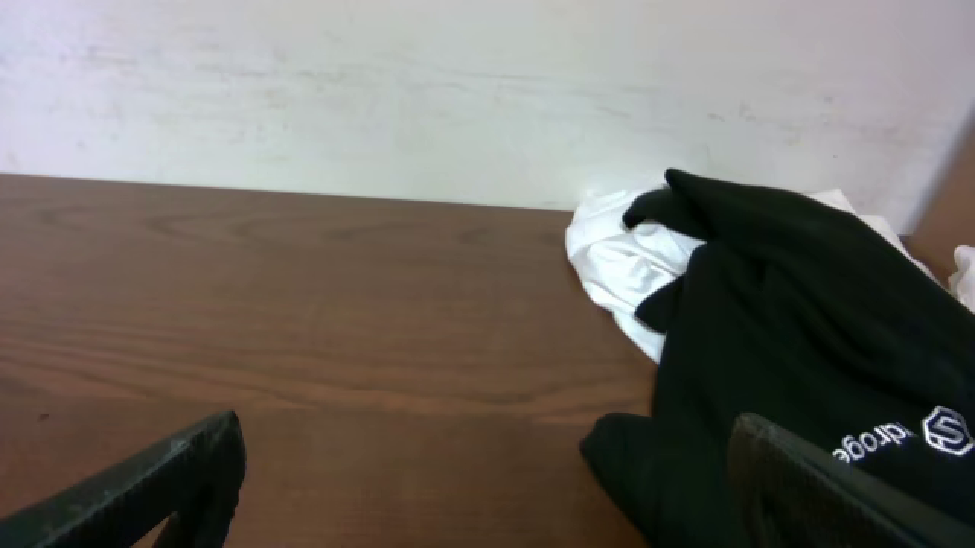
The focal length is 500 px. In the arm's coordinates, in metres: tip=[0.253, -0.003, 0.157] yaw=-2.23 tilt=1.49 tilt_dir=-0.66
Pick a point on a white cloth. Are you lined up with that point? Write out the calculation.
White cloth: pixel (619, 267)
Where the gripper would land if lowered vertically: below the picture
Error right in the picture ≈ 0.127 m
Error up in the picture ≈ 0.335 m
Picture right, in the arm's axes = (cos(yaw), sin(yaw)) = (cos(-2.23), sin(-2.23)) = (-0.612, -0.790)
Picture up, in the arm's axes = (-sin(yaw), cos(yaw)) = (0.790, -0.612)
Move = error right × picture right + error up × picture up = 0.127 × (-0.612, -0.790) + 0.335 × (0.790, -0.612) = (0.187, -0.305) m
Target = tip + move = (0.253, -0.003) + (0.187, -0.305) = (0.440, -0.308) m
Distance to move = √(0.187² + (-0.305)²) = 0.358 m
Lined up (within 0.02 m)? 0.358 ≥ 0.02, so no
